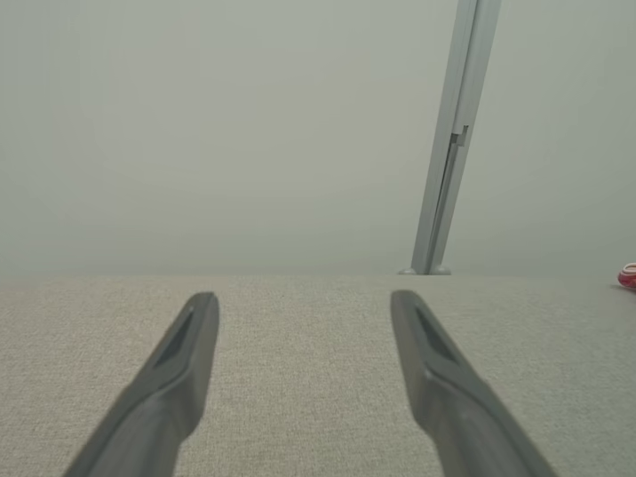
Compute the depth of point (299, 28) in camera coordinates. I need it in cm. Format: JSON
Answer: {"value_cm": 66.5}
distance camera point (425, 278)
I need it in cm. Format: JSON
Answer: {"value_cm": 49.9}
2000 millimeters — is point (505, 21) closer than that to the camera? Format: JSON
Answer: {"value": true}
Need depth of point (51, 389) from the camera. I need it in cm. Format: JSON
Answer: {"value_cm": 28.2}
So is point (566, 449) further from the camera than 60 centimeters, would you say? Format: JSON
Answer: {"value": false}
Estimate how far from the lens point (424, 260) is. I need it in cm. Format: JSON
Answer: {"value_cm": 84.2}
